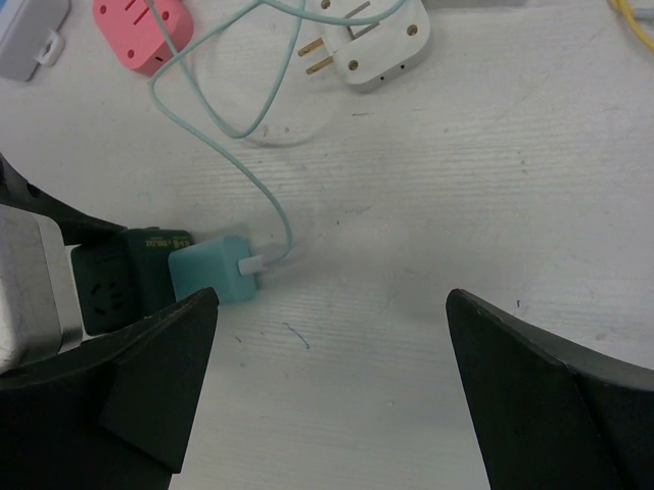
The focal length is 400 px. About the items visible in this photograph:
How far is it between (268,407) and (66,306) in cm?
19.3

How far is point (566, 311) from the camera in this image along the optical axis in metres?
0.21

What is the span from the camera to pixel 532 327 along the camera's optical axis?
0.344 feet

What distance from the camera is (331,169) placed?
24.8 cm

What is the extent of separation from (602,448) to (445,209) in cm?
17.5

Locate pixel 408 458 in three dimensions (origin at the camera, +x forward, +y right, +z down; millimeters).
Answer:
(246, 45, 128)

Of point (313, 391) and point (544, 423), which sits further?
point (313, 391)

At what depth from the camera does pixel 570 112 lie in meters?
0.21

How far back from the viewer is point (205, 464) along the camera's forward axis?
11.54 inches

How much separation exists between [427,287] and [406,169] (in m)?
0.07

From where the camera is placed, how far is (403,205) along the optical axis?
236mm

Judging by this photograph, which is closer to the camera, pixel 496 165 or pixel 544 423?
pixel 544 423

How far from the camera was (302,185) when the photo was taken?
255 millimetres

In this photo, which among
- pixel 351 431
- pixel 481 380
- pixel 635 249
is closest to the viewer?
pixel 481 380

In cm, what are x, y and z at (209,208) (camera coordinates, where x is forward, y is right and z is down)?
(27.7, -8.6, -2.9)

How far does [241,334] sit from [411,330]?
11.6 cm

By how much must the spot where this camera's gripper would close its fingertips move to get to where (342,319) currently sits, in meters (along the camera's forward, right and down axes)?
(0.103, 0.006, 0.024)

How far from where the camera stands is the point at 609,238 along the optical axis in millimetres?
205

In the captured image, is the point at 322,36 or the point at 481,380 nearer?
the point at 481,380

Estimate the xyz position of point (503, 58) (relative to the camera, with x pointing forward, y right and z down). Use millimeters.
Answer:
(214, 90, -104)

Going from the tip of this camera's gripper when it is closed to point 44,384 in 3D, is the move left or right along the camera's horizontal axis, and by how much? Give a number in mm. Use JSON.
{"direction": "left", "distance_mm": 45}

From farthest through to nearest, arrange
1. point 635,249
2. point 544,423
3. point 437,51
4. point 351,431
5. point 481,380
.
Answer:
point 351,431 > point 437,51 > point 635,249 > point 481,380 > point 544,423

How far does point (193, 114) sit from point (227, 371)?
0.18 metres

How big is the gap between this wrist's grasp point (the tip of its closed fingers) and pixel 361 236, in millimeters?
101

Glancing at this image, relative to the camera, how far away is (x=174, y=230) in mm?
266

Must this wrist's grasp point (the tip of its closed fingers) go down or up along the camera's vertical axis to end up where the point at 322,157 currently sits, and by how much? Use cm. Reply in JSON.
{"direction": "up", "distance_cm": 7.6}

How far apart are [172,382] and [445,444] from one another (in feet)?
0.61
